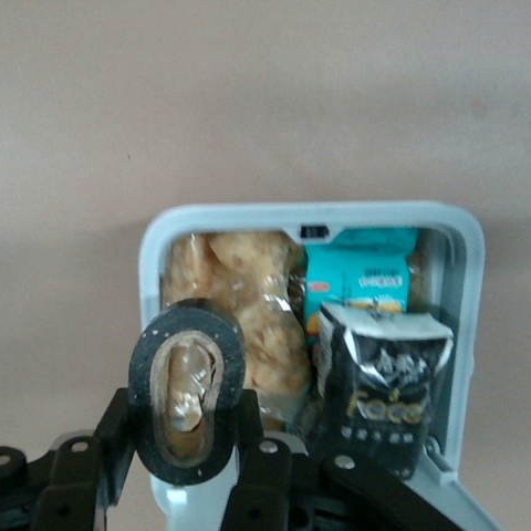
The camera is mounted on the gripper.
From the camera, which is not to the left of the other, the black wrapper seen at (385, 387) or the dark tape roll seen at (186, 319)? The black wrapper
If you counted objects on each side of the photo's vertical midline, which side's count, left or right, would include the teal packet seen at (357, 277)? Right
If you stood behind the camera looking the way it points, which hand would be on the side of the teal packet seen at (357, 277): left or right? Right
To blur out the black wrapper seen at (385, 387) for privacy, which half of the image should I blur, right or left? Right
